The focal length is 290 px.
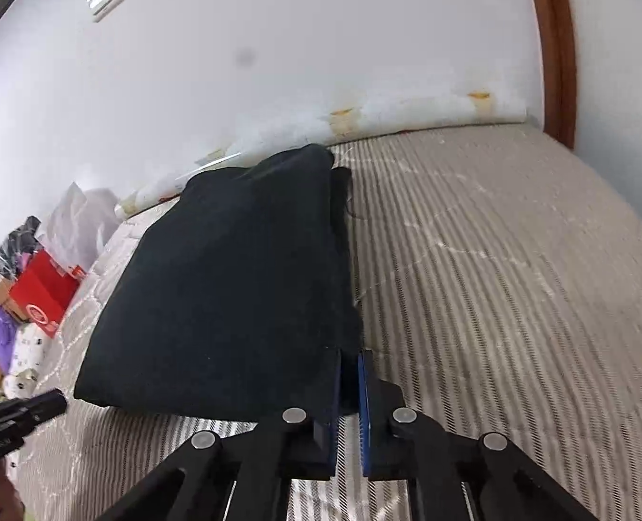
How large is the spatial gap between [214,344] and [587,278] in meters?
0.272

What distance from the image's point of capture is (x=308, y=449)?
0.066m

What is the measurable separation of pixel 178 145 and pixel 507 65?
662mm

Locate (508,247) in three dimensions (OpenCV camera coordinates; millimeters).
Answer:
(154, -13, 207)

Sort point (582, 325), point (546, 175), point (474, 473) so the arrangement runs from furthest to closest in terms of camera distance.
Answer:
point (546, 175) → point (582, 325) → point (474, 473)

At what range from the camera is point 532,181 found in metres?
0.262

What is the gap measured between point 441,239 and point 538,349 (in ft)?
0.419

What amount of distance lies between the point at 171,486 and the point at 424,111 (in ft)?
1.697

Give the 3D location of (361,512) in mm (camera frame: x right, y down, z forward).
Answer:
(17, 129, 110)

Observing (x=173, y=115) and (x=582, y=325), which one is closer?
(x=582, y=325)

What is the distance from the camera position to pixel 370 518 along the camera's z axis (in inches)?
4.16

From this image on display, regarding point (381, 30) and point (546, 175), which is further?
point (381, 30)

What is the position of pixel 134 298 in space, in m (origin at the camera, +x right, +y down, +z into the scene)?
(-0.162, 0.029, 0.217)

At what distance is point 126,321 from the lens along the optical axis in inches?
7.94

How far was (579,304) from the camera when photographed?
146 mm

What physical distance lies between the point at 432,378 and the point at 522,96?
1.856 ft

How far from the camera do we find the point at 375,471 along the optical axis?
60 millimetres

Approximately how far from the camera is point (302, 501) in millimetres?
122

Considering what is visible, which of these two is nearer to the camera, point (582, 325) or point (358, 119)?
point (582, 325)

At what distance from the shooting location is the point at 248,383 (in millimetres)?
148

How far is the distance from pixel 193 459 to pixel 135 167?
69.6cm

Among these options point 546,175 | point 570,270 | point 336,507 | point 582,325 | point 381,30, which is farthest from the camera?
point 381,30

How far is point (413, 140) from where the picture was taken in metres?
0.413
